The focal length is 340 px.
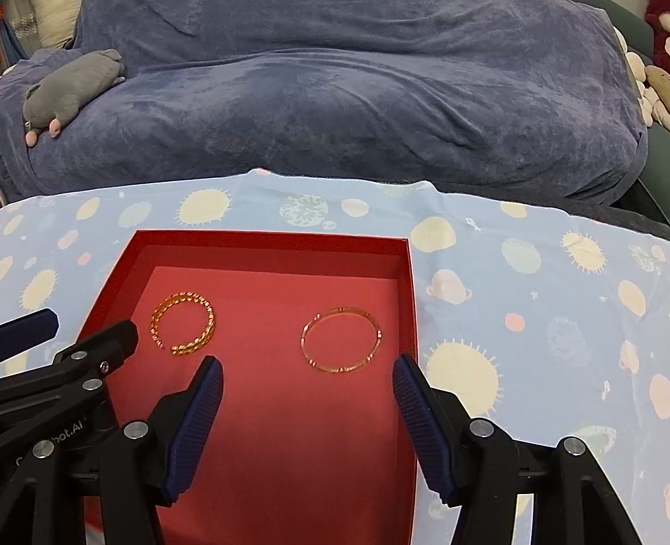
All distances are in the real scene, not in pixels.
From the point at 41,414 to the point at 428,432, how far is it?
111 mm

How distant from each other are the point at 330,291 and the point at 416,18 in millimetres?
1039

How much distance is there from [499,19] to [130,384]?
1329 millimetres

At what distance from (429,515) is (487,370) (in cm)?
11.5

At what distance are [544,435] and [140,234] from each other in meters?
0.376

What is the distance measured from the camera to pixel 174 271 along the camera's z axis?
0.299 meters

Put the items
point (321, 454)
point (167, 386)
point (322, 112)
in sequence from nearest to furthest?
1. point (321, 454)
2. point (167, 386)
3. point (322, 112)

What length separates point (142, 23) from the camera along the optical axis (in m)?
0.925

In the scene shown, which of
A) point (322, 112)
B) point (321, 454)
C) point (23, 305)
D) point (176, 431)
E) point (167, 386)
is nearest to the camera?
point (176, 431)

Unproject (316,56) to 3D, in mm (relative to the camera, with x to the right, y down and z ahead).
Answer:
(-40, -626, 844)

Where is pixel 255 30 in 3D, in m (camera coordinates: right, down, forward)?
(-0.247, -0.809, 0.899)

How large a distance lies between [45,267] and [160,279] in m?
0.194

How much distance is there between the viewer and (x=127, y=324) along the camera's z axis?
139mm

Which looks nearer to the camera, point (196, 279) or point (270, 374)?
point (270, 374)

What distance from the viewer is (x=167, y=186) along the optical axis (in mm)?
399

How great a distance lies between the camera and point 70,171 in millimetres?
751

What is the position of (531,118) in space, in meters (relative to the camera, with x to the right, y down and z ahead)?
(0.510, -0.391, 0.698)

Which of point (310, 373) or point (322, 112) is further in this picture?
point (322, 112)

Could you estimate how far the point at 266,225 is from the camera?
342 millimetres

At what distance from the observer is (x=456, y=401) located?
9.0 centimetres

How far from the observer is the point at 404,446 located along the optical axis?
0.624ft

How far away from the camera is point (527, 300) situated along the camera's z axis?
0.275 meters

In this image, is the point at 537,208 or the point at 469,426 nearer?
the point at 469,426
